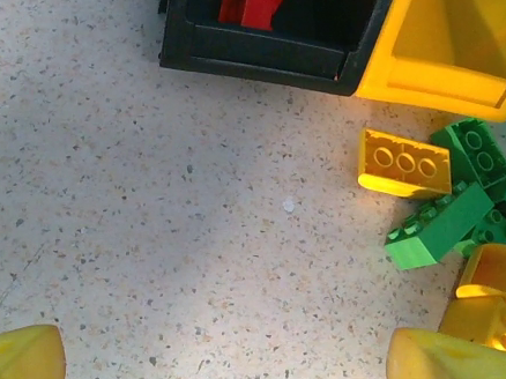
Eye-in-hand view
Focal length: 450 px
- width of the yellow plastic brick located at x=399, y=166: 3.7 cm
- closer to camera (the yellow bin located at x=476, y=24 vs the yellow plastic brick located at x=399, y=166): The yellow plastic brick
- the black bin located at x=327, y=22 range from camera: 29.6 cm
